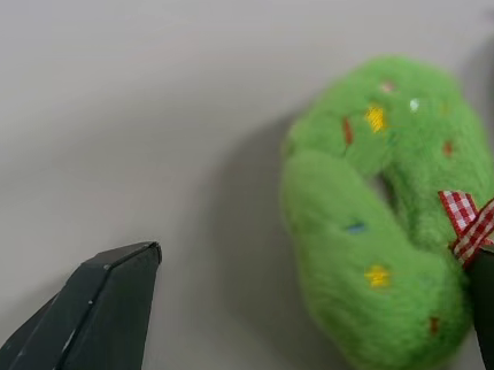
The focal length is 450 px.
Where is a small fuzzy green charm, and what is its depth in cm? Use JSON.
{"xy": [383, 280], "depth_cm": 8.8}
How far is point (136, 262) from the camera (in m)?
0.085
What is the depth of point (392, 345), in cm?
8.6
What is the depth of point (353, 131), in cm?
10.3
